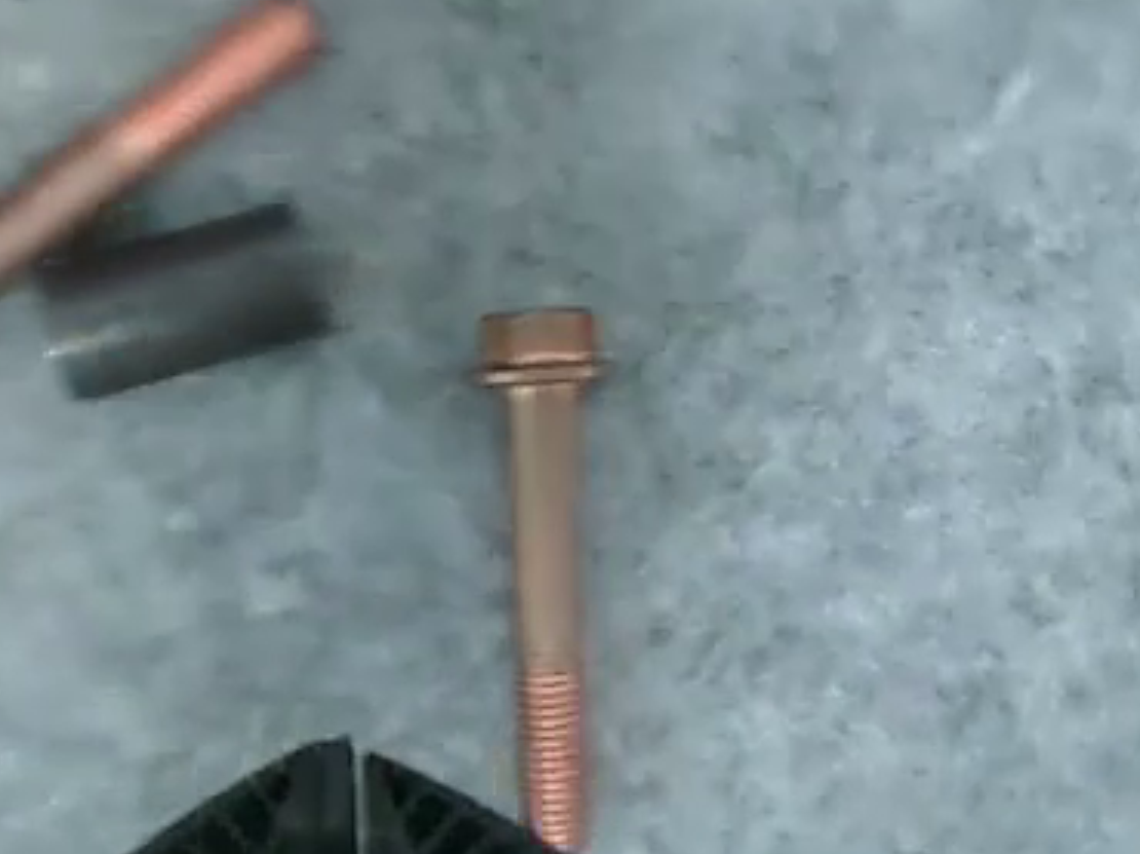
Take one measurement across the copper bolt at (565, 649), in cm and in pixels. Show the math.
Real size: about 7.5 cm
Edge pixels: (535, 313), (584, 847)
Size in pixels = sqrt((584 - 535)^2 + (847 - 313)^2) = 536 px
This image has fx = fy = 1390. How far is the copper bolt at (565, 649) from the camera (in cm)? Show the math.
Depth = focal length * real size / size in pixels = 1390 * 7.5 / 536 = 19.4 cm
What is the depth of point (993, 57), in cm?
19.5
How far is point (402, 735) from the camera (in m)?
0.20
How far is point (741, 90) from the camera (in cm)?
19.3
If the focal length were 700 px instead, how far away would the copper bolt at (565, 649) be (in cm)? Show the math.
Depth = focal length * real size / size in pixels = 700 * 7.5 / 536 = 9.8 cm
